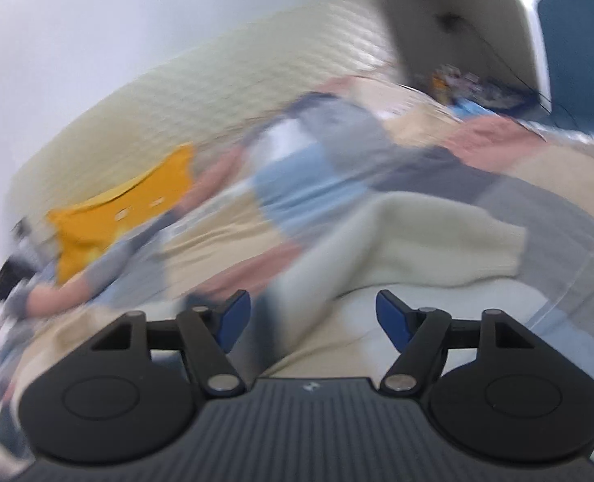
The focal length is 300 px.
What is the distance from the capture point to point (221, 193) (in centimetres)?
66.0

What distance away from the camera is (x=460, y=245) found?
0.993 feet

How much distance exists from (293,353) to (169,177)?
31.41 inches

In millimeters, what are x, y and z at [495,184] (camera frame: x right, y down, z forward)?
(299, -82, 379)

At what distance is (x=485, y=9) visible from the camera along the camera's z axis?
0.805 meters

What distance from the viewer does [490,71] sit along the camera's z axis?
3.330ft

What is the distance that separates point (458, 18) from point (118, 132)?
1555 millimetres

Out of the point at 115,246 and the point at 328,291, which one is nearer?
the point at 328,291

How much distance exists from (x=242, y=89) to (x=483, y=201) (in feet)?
2.993

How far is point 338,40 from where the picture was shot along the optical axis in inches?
38.37

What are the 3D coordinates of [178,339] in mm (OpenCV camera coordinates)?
(-36, 30, 83)

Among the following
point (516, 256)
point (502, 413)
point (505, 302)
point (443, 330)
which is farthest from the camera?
point (516, 256)

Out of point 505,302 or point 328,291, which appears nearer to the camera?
point 505,302

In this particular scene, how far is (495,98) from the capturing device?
36.28 inches

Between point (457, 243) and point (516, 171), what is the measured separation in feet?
0.707

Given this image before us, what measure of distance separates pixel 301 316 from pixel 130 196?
2.873 ft

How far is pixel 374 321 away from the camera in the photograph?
29.3 cm

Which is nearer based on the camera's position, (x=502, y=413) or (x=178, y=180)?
(x=502, y=413)

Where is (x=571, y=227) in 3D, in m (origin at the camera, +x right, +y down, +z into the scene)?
(0.324, -0.010, 0.247)

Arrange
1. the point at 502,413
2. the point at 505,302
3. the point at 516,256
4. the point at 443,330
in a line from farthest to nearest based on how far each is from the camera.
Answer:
the point at 516,256 > the point at 505,302 > the point at 443,330 > the point at 502,413

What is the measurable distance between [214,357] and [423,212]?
0.293 meters

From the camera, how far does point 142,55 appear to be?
0.931 m

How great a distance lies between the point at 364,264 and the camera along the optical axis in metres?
0.340
